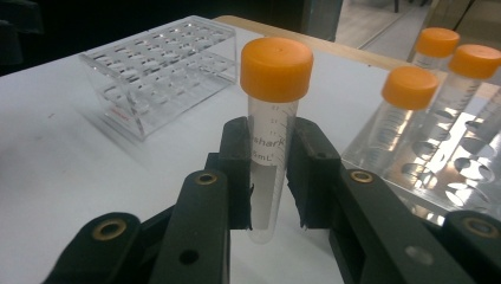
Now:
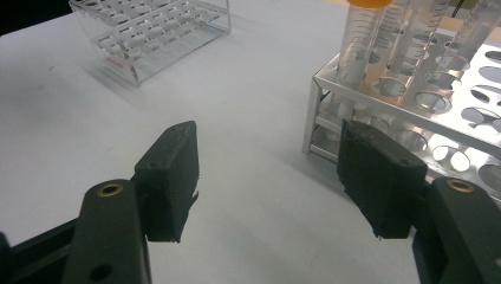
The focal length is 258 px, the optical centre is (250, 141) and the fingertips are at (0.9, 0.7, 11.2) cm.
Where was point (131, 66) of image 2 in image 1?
[137, 119]
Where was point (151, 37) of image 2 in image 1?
[159, 89]
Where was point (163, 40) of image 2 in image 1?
[171, 94]
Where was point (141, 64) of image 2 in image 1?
[147, 117]
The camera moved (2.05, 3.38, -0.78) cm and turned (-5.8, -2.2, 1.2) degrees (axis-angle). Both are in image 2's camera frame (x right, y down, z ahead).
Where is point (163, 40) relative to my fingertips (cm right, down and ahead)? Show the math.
Match in image 1: (171, 94)
Lens distortion: small
Corrected for the turn = (171, 94) rotated by (5.8, 2.2, -1.2) degrees = (179, 69)
Shift in y = 69 - 40 = 29 px
Pixels from centre = 69 - 141 = -72 px
Depth = (focal length · move down - pixels from centre · move ahead) / shift = (258 · 3.38 - (-72) · (-0.78)) / 29 = (872.04 - 56.16) / 29 = 815.88 / 29 = 28.1 cm
Right of the camera = (x - centre x) · depth / focal length = (163 - 250) · 28.1 / 258 = -9.5 cm
Down from the camera = (y - centre y) · depth / focal length = (40 - 141) · 28.1 / 258 = -11.0 cm
Offset = (right, down, depth) - fingertips = (-9.5, -11.0, 28.1) - (0.9, 0.7, 11.2) = (-10.4, -11.7, 16.9) cm
Is that point where the fingertips would close? no
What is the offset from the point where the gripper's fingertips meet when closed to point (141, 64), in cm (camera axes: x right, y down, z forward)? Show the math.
Match in image 1: (147, 117)
Lens distortion: small
Corrected for the turn = (147, 117) rotated by (5.8, 2.2, -1.2) degrees = (156, 93)
Shift in y = 93 - 64 = 29 px
Pixels from centre = 93 - 141 = -48 px
Depth = (focal length · move down - pixels from centre · move ahead) / shift = (258 · 3.38 - (-48) · (-0.78)) / 29 = (872.04 - 37.44) / 29 = 834.6 / 29 = 28.8 cm
Right of the camera ≈ -12.3 cm
Down from the camera ≈ -8.7 cm
Offset = (right, down, depth) - fingertips = (-12.3, -8.7, 28.8) - (0.9, 0.7, 11.2) = (-13.2, -9.4, 17.6) cm
Is that point where the fingertips would close? no
